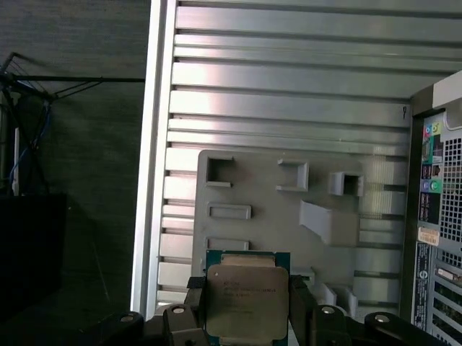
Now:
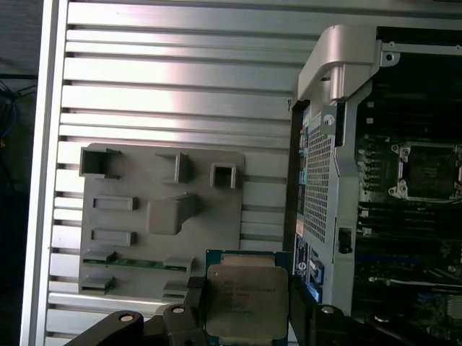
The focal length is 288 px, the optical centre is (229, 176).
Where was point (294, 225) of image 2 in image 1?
[415, 233]
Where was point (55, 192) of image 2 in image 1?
[164, 199]
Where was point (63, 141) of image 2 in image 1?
[171, 147]
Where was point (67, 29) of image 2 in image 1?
[175, 33]
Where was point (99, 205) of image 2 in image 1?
[214, 214]
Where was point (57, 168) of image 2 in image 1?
[165, 175]
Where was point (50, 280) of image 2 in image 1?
[158, 289]
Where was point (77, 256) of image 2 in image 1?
[188, 266]
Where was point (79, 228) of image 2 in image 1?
[189, 237]
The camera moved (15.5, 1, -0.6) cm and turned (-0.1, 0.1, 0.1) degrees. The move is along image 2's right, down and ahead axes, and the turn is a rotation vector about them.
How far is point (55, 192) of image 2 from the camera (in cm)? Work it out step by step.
Match in image 1: (164, 199)
Lens distortion: small
With the camera's turn undone = (164, 199) rotated by (0.1, -0.1, -0.1) degrees = (164, 199)
Shift in x = 164 - 55 = 109 px
Pixels from centre = 164 - 229 = -65 px
Depth = (focal length * move right - pixels from centre * move ahead) / shift = (288 * 15.5 - (-65) * (-0.6)) / 109 = (4464 - 39) / 109 = 4425 / 109 = 40.6 cm
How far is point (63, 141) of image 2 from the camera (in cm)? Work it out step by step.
Match in image 1: (171, 147)
Lens distortion: small
With the camera's turn undone = (171, 147) rotated by (0.1, -0.1, -0.1) degrees = (170, 147)
Shift in x = 170 - 63 = 107 px
Pixels from centre = 170 - 229 = -59 px
Depth = (focal length * move right - pixels from centre * move ahead) / shift = (288 * 15.5 - (-59) * (-0.6)) / 107 = (4464 - 35.4) / 107 = 4428.6 / 107 = 41.4 cm
